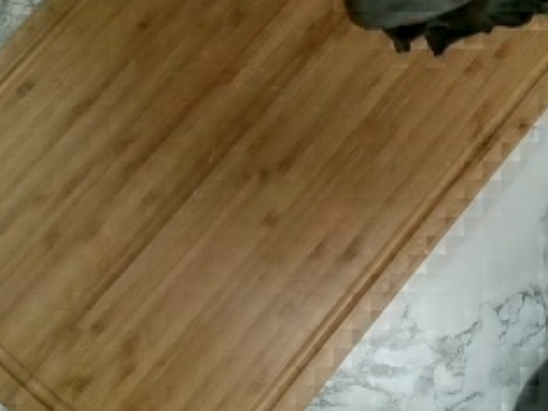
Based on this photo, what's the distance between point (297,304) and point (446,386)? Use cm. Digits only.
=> 10.1
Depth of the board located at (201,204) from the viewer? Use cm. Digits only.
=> 44.6
